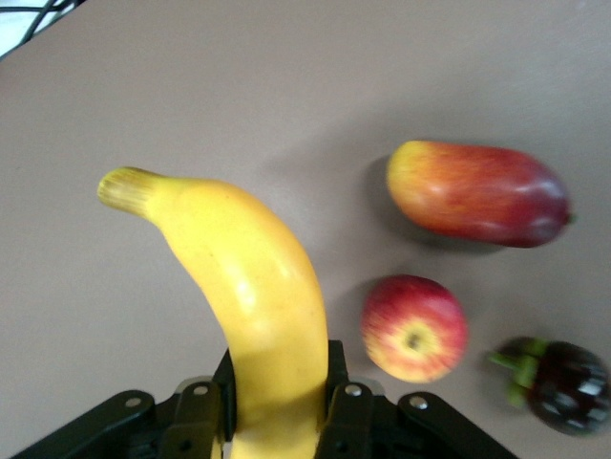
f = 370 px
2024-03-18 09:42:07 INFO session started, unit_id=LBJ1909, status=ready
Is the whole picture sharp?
No, the picture is a little blurry, most clearly around the dark item at the lower right.

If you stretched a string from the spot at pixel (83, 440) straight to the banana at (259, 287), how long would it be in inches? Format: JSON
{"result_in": 2.4}

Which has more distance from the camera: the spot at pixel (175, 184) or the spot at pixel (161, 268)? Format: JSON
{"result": "spot at pixel (161, 268)"}

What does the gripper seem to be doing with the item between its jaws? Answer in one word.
Grasping

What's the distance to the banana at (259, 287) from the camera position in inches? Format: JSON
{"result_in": 4.8}

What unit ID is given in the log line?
LBJ1909

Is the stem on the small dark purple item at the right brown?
No, the stem on the dark purple item is green.

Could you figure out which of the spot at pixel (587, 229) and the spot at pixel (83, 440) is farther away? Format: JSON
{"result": "spot at pixel (587, 229)"}

